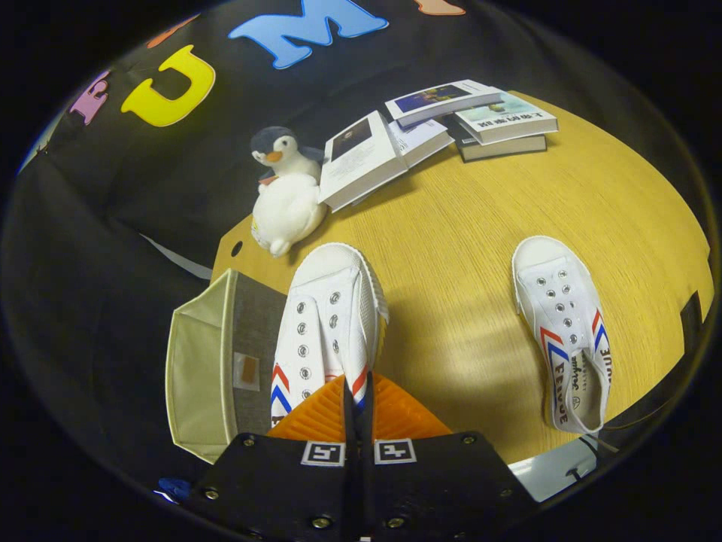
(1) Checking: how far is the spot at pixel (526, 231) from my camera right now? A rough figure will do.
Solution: Approximately 10 in
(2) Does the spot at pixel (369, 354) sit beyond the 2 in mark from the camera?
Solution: Yes
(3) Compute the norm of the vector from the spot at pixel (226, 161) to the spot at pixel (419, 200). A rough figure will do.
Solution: Approximately 26 in
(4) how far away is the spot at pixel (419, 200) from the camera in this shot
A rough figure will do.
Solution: Approximately 15 in
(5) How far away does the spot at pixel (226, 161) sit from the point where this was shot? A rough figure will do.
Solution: Approximately 25 in
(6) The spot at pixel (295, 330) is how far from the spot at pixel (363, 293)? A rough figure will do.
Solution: Approximately 2 in
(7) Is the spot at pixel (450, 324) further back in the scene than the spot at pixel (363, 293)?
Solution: Yes
